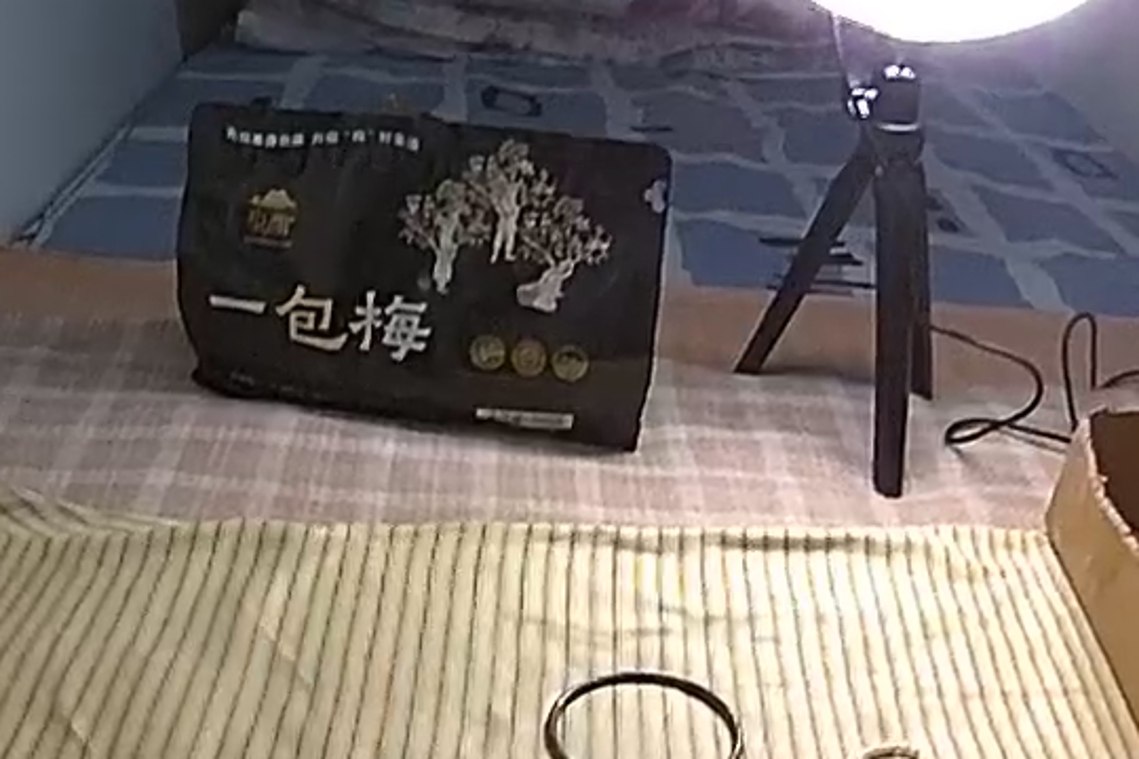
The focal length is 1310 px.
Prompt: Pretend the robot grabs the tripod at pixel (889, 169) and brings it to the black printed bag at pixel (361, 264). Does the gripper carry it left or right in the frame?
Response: Left

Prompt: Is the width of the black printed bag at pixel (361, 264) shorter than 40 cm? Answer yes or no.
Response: Yes

